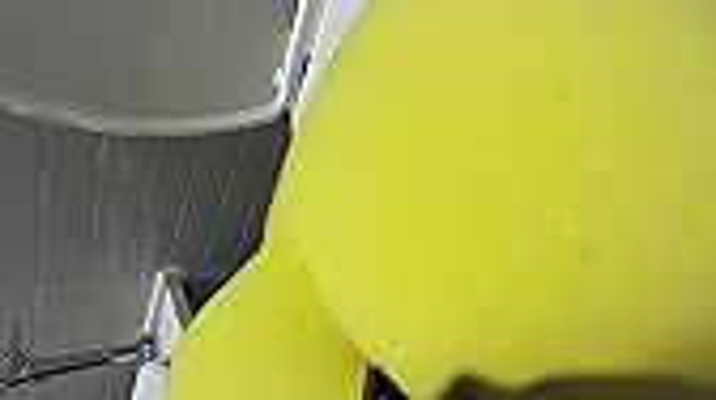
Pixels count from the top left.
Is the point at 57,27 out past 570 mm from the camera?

no

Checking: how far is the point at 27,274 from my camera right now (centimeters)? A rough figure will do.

72 cm

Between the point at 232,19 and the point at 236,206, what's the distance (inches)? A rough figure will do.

23 in

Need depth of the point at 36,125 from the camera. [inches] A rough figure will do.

22 in

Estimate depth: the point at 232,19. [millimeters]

358 mm

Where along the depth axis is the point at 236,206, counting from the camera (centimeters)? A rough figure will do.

89 cm

